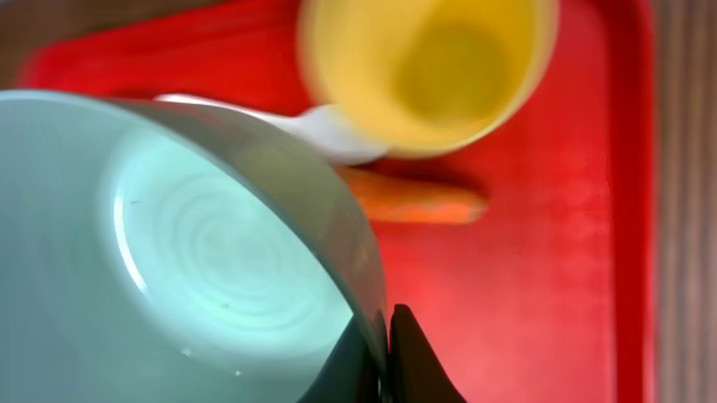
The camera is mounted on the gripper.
<question>If you use the carrot at pixel (396, 199) as a reference, is the red tray at pixel (526, 284) on the left or the right in the photo?</question>
<answer>right</answer>
<question>Which is it in the photo: is the carrot at pixel (396, 199) up or down from the red tray at pixel (526, 284)?</question>
<answer>up</answer>
